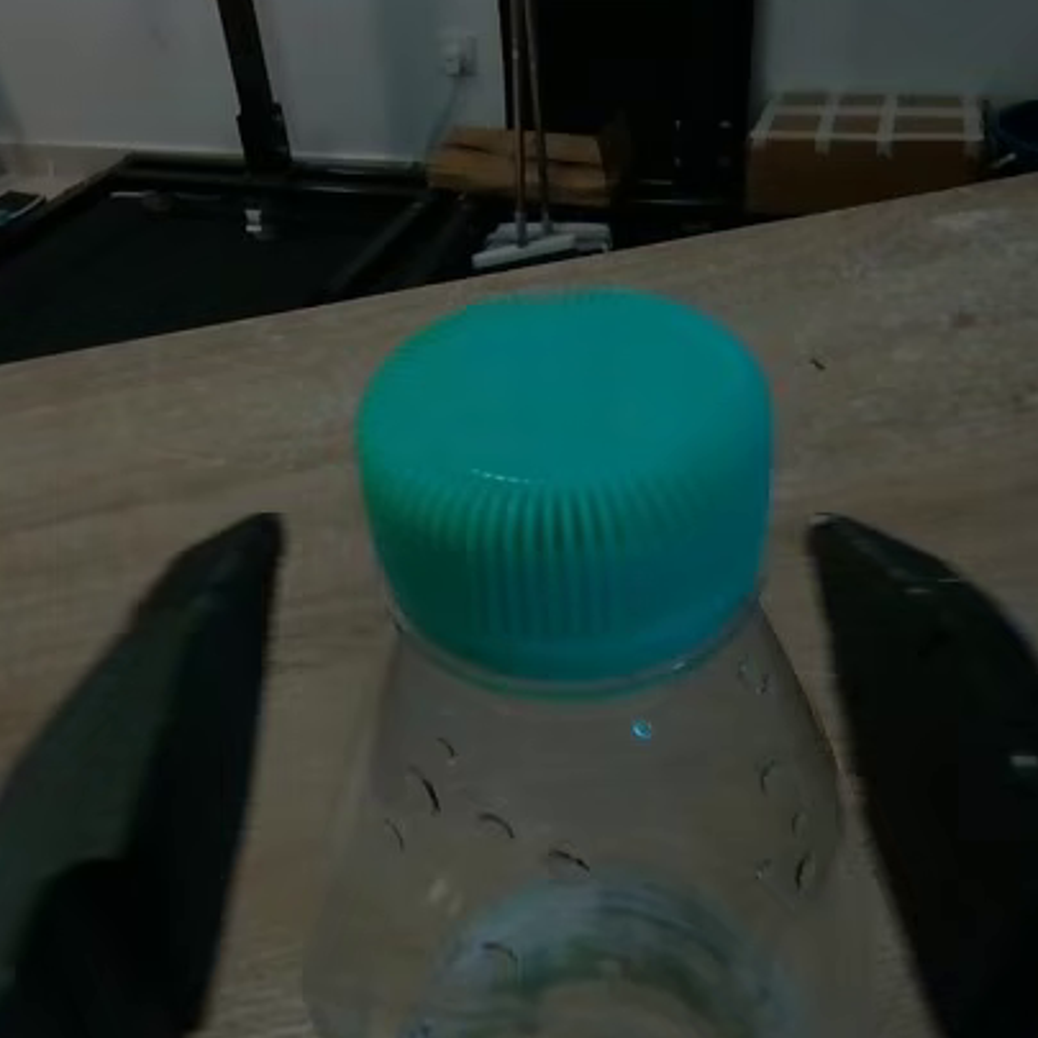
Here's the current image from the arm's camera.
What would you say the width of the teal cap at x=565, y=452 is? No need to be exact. About 3 centimetres.
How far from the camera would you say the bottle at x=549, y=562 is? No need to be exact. The camera is 7 centimetres from the bottle at x=549, y=562.
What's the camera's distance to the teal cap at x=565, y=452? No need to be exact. About 7 centimetres from the camera.
